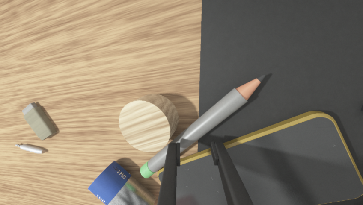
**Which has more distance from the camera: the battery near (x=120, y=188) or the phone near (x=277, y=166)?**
battery

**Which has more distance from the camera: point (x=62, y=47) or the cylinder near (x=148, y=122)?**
point (x=62, y=47)

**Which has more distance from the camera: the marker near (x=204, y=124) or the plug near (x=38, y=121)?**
plug

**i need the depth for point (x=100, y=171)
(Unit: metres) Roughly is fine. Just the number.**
0.17

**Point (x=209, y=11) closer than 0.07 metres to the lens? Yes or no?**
No.

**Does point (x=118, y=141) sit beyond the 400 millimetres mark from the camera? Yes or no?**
No.

